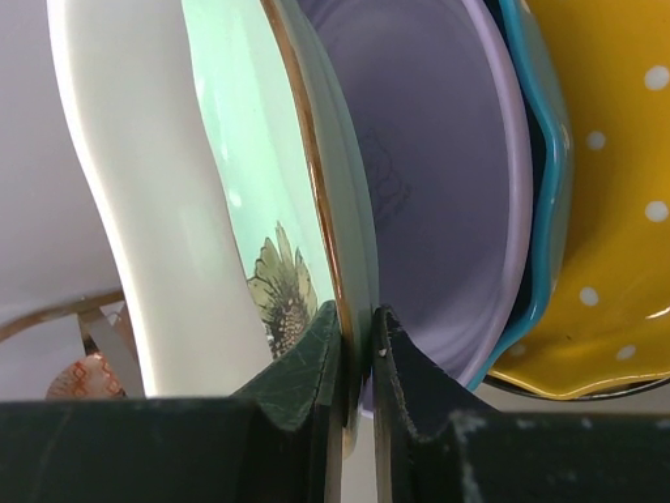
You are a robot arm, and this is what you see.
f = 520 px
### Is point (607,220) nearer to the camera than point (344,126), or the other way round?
point (344,126)

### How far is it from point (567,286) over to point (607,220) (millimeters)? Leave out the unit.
30

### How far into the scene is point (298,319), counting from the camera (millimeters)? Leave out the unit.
188

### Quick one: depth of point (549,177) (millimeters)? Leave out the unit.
140

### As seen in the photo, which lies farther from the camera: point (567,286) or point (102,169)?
point (102,169)

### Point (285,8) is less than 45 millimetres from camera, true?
No.

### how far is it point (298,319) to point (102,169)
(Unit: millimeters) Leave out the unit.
144

